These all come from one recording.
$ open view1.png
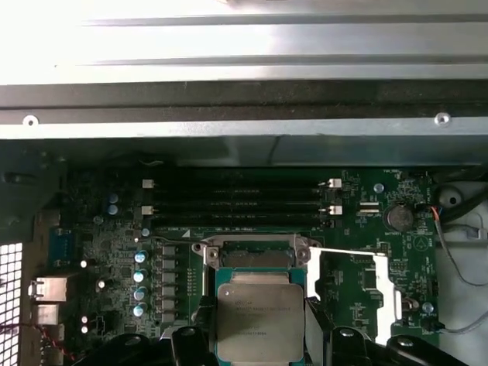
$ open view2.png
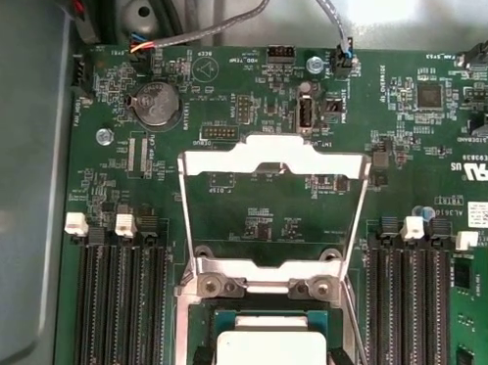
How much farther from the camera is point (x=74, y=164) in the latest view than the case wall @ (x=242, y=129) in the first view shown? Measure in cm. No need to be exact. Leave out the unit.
8

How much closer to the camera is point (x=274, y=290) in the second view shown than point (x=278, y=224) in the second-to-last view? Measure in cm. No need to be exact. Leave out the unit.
9

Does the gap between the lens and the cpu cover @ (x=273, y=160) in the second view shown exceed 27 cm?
No.

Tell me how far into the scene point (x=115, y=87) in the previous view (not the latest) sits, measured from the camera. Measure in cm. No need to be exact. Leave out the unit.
10

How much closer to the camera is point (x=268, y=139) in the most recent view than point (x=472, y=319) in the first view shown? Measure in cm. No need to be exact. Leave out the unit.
8

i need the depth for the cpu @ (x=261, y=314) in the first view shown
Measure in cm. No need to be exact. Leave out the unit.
14

